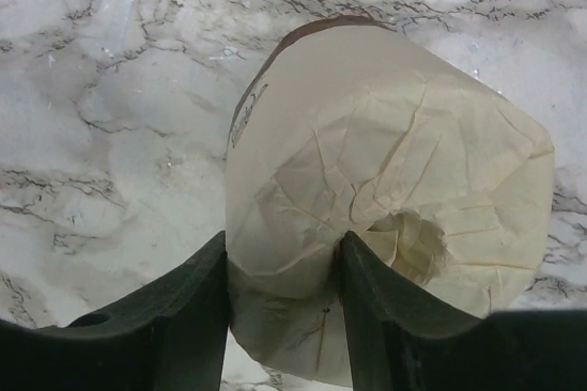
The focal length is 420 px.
- Is it wrong to say the marble located at <116, 43> isn't to the left of the white roll located at <362, 135>?
- Yes.
- Shifting my gaze from the marble located at <116, 43> to the white roll located at <362, 135> in this shot, do my eyes move right or left?
- Right.
